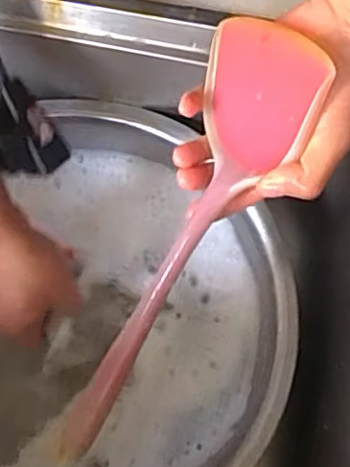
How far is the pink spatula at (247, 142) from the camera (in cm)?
39.3
